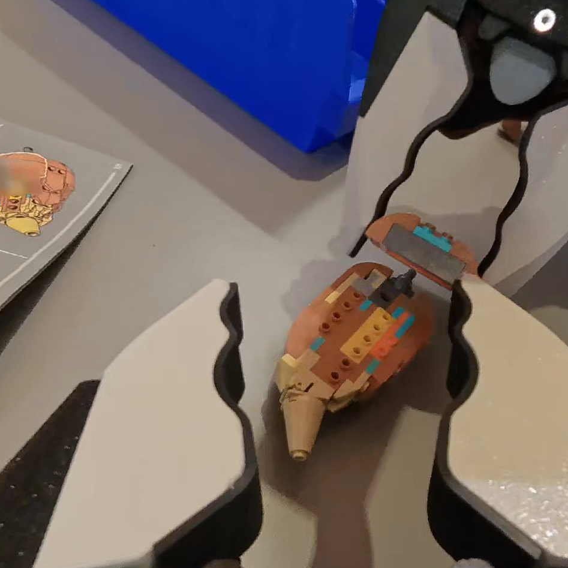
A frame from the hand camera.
Q: For my depth test, please say which of the point at (116, 87) and the point at (453, 520) is the farther object.
A: the point at (116, 87)
Q: Estimate depth: the point at (360, 527).
A: 17.5 cm
Q: depth of the point at (178, 343) relative to the point at (96, 445), how much more
A: 2.2 cm
Q: If you measured straight from the point at (360, 527) to the point at (116, 87) with a ruler, what would you get?
A: 29.2 cm
Q: Can you estimate how far the point at (178, 343) is from the point at (78, 171)?
A: 19.2 cm
Q: Find the depth of the point at (78, 171).
A: 26.5 cm
Q: Report the point-to-point distance between the point at (96, 445) and the point at (453, 520).
A: 5.7 cm
